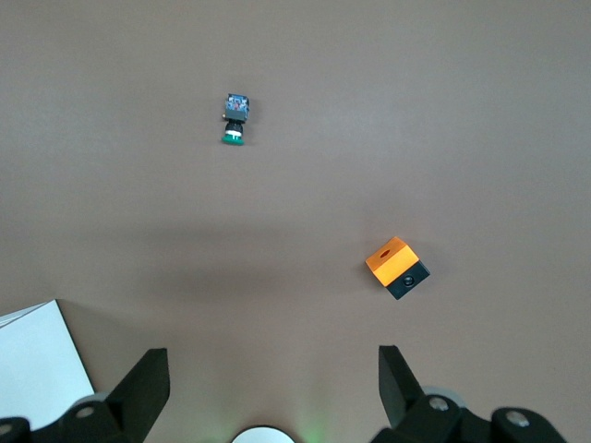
- pixel (416, 76) depth from viewpoint: 0.61 m
- pixel (238, 117) z-depth: 0.60 m
- pixel (457, 155) depth from viewpoint: 0.63 m
- which nearer pixel (328, 39) vs pixel (99, 352): pixel (328, 39)
- pixel (338, 233) camera range: 0.65 m
